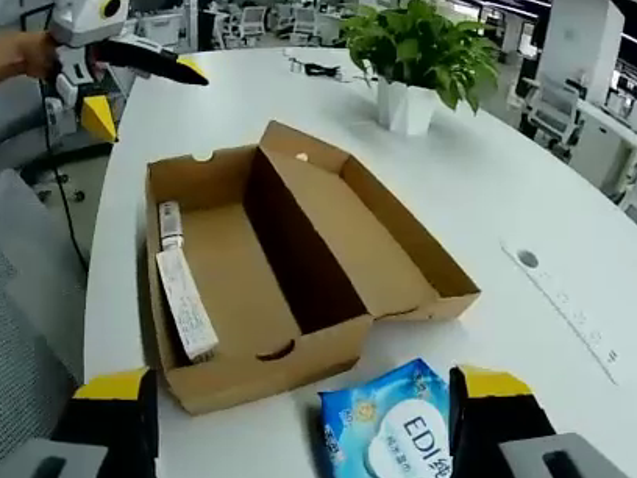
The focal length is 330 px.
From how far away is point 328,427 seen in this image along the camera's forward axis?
8.70 inches

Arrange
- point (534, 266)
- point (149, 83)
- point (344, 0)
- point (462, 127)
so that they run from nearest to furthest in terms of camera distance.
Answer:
1. point (534, 266)
2. point (462, 127)
3. point (149, 83)
4. point (344, 0)

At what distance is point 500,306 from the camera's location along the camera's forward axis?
14.54 inches

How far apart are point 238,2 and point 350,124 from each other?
6.031 metres

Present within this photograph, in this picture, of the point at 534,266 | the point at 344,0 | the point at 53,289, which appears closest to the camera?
the point at 53,289

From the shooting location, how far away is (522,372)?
298 mm

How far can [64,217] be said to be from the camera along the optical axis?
4.827ft

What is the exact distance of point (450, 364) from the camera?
1.007 feet

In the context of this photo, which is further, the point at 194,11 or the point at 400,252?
the point at 194,11

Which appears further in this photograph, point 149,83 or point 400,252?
point 149,83

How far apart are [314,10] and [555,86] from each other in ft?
14.159

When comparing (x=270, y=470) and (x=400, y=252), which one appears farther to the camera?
(x=400, y=252)

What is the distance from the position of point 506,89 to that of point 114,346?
225.53 inches

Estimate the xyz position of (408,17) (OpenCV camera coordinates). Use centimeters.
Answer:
(19.4, -46.0, 56.0)

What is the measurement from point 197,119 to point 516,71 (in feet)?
19.588

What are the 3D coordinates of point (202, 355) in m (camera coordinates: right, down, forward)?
(-0.088, 0.090, 0.231)

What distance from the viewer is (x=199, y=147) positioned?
60.6 cm

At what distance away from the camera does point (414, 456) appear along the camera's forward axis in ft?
0.670

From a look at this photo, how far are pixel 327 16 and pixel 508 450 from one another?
6.163 metres

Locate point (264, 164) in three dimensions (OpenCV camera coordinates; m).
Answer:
(-0.069, -0.095, 0.412)

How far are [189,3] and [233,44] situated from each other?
347.6cm

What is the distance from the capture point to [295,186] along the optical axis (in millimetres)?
371

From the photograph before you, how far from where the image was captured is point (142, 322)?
0.306 m
